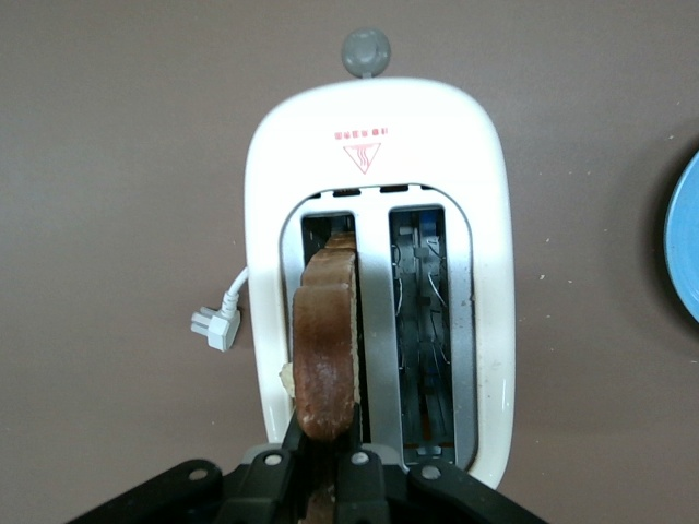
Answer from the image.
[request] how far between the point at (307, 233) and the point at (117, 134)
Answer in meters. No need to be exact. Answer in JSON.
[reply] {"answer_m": 0.27}
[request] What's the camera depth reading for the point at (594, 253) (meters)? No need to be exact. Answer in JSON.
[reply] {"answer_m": 0.34}
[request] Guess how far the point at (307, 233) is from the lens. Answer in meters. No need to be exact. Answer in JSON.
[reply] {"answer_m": 0.20}
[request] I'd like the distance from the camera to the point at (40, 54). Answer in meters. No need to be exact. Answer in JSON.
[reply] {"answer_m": 0.36}
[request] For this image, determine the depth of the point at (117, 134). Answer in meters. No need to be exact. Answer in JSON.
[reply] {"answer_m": 0.37}
